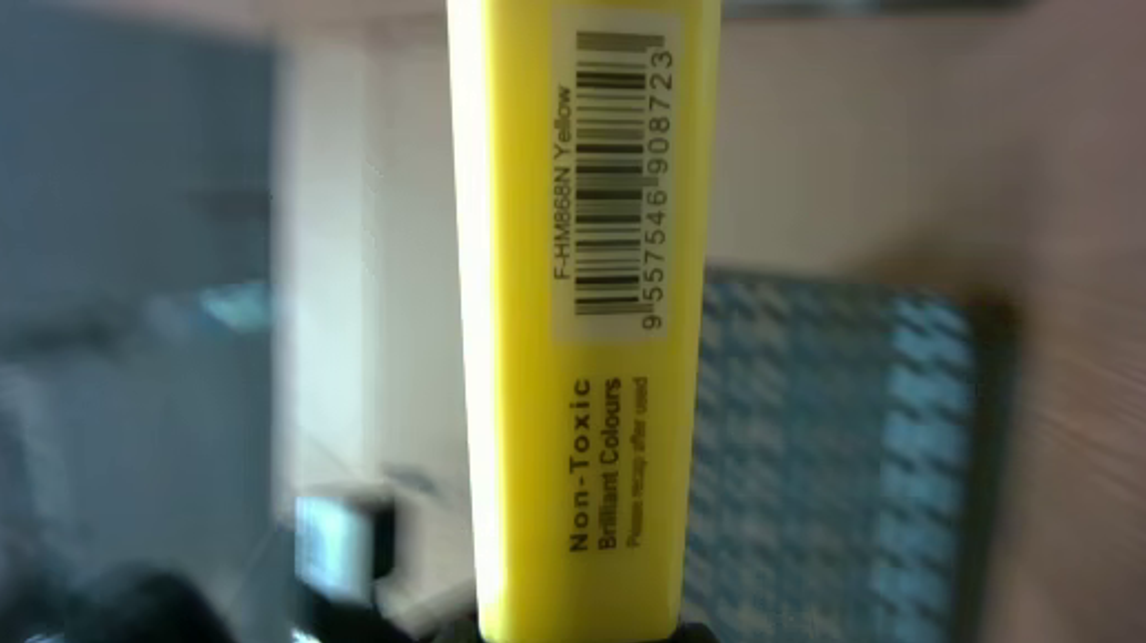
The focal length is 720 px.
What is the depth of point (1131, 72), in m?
0.373
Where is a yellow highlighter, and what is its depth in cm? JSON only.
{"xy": [584, 76], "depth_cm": 6.7}
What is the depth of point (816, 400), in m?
0.519
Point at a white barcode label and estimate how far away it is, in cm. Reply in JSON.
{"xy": [612, 43], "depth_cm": 6.7}
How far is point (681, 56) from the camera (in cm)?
6.8
